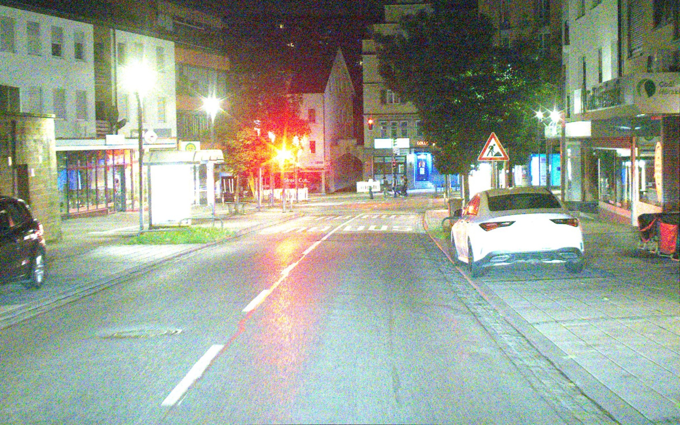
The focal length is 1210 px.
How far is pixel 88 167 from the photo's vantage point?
52.2 metres

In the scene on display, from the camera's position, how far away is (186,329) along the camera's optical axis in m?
13.2

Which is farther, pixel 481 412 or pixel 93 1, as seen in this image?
pixel 93 1

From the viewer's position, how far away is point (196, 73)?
7908cm

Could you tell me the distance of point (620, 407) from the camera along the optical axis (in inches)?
345

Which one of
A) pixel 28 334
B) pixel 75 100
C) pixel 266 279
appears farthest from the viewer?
pixel 75 100

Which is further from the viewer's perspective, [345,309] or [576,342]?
[345,309]

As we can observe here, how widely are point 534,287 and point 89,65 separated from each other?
4507 cm

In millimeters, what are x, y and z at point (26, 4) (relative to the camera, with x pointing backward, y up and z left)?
(-53461, 8916, 13738)

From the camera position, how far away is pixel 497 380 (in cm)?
991

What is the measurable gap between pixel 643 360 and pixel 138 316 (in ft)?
21.7

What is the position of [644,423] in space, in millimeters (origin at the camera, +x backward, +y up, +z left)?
(-8097, -1428, -2047)

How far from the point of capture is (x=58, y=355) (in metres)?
11.6

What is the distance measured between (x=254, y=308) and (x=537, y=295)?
4256mm

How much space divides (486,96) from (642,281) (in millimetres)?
15153

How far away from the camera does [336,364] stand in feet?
35.2

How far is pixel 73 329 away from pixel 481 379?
5.64 meters

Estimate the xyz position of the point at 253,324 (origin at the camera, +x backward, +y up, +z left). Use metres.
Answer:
(-13.65, -1.30, 0.95)

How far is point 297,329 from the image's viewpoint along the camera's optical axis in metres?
13.3

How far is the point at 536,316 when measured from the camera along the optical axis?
1468cm

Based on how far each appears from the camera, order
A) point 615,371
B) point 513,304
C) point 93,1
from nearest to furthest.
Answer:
point 615,371
point 513,304
point 93,1

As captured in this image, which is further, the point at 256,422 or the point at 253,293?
the point at 253,293

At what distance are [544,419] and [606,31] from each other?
35.7 m
